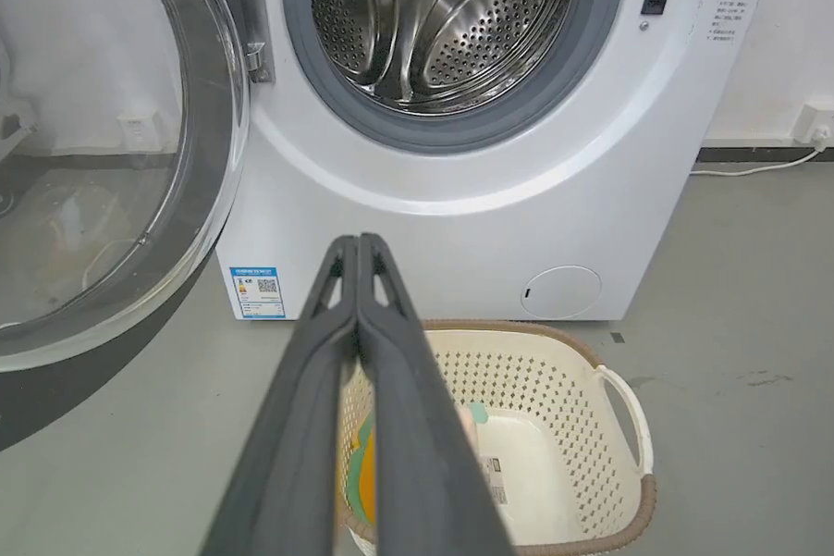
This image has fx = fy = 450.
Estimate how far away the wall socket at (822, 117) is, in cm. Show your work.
Physical size ≈ 10.3 cm
Edge pixels: (810, 145), (829, 102)
Size in the image = √((829 - 810)² + (145 - 102)²) = 47 px
Distance from the camera = focal length × physical size / size in the image = 450 × 10.3 / 47 = 98.6 cm
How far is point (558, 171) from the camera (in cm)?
54.7
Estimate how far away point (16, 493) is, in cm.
54.1
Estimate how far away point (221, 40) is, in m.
0.293
